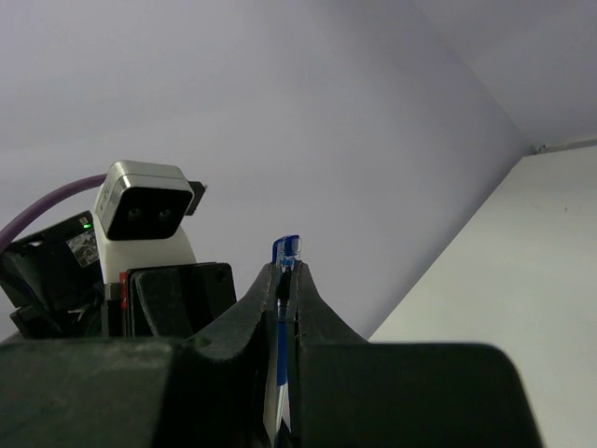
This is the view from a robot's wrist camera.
Based on this photo, what's the distance between the spot at pixel (x=133, y=137) and the spot at pixel (x=539, y=105), in cm? No need to be exact.
Around 70 cm.
Estimate depth: the spot at pixel (x=131, y=93). Answer in cm. No need to be exact.
Maybe 57 cm.
I'm wondering how far the spot at pixel (x=131, y=93) is from the spot at pixel (x=376, y=203). Answer in cm. No need to be exact.
About 45 cm, straight-line.
how far is it the spot at pixel (x=294, y=190) to the spot at pixel (x=237, y=291)
Answer in cm. No need to be exact.
My estimate is 20 cm.
Figure out whether the spot at pixel (x=133, y=137) or the spot at pixel (x=376, y=203) is nearer the camera.
Closer: the spot at pixel (x=133, y=137)
what is distance of the spot at pixel (x=539, y=105) to the camera
Answer in cm. No need to be exact.
It's roughly 65 cm from the lens.
How far is the spot at pixel (x=348, y=152) from where the picture was taken, in cm? No need to be exact.
66 cm.
What's the z-distance of the spot at pixel (x=294, y=190) from the camera, in cm? No need to be exact.
It's 64 cm away.
